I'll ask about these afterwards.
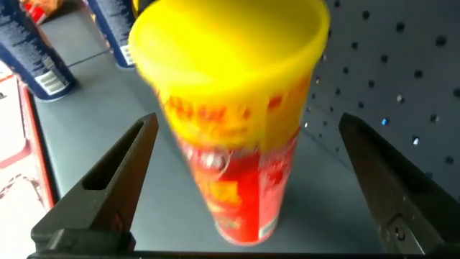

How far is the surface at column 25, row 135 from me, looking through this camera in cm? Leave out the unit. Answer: 33.8
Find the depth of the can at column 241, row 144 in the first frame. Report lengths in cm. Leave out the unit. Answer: 9.2
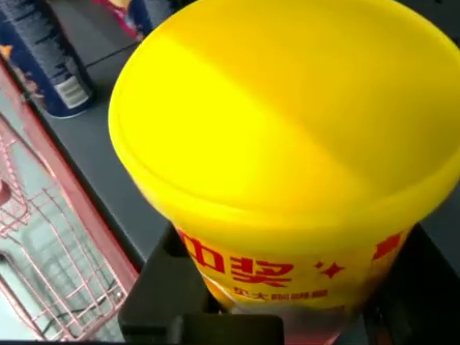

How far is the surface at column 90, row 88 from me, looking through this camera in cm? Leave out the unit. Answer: 42.0
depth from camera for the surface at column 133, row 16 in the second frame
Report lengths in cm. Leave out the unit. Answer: 39.3
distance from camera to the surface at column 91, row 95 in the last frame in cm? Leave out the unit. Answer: 42.0
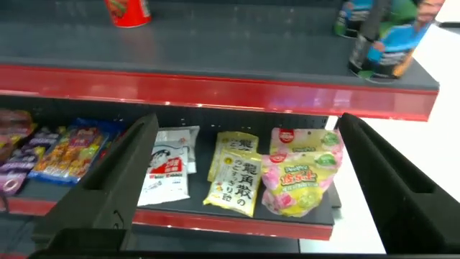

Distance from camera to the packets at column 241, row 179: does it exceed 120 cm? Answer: no
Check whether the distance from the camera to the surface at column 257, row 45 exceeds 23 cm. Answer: yes
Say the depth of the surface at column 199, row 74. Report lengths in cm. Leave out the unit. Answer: 29.0
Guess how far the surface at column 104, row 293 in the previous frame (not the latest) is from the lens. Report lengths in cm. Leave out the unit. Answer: 119.3
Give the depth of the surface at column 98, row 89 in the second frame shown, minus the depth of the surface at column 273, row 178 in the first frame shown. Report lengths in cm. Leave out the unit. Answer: 31.0
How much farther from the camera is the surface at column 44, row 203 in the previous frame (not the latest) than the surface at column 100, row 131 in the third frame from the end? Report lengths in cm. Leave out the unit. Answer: 113.4
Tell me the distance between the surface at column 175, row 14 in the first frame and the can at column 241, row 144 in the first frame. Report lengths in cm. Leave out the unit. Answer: 5.3
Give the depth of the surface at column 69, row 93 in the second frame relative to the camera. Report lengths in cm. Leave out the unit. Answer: 39.5
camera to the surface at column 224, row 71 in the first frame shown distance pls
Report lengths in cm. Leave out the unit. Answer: 6.8
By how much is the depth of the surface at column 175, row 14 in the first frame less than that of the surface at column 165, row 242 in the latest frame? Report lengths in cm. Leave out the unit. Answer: 83.8
